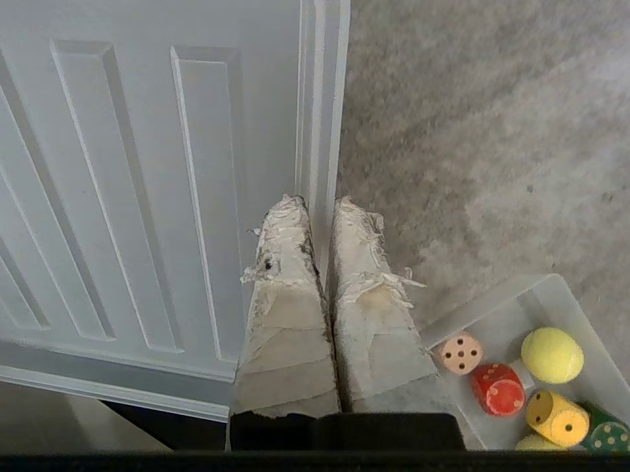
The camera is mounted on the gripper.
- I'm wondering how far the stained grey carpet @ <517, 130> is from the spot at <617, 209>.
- ~16 centimetres
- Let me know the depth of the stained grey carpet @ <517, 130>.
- The stained grey carpet @ <517, 130> sits about 55 centimetres away.
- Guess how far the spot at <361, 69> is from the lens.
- Approximately 54 centimetres.
